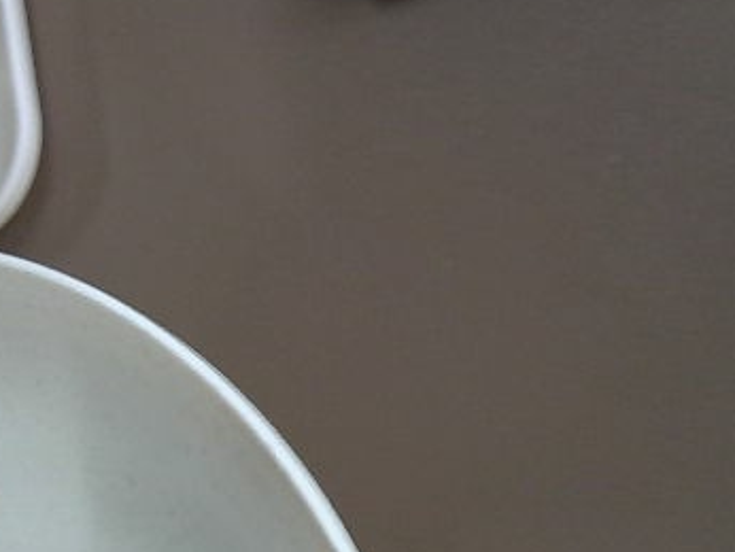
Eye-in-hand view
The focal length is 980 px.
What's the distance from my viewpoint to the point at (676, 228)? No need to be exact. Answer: 0.23 metres
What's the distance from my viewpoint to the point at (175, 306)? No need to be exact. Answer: 0.27 metres
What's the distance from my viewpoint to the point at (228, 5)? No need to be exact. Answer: 0.27 metres
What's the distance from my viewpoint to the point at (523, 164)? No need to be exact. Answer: 0.24 metres
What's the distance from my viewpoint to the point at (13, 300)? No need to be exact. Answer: 0.17 metres
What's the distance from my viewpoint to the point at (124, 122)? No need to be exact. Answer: 0.28 metres
